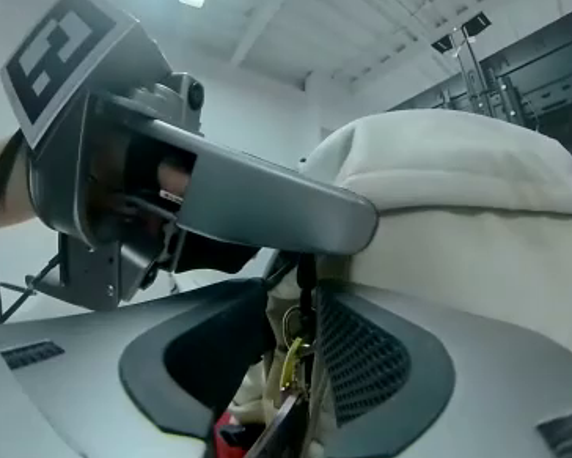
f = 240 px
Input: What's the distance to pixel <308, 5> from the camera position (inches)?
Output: About 59.0 inches.
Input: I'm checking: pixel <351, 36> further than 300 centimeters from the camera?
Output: Nope.
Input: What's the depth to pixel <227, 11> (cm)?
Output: About 156.8 centimeters.
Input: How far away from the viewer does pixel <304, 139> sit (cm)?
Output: About 255.9 centimeters.
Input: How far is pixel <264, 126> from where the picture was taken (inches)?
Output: About 91.9 inches.
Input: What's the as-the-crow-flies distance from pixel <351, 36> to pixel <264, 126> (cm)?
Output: About 135.6 centimeters.
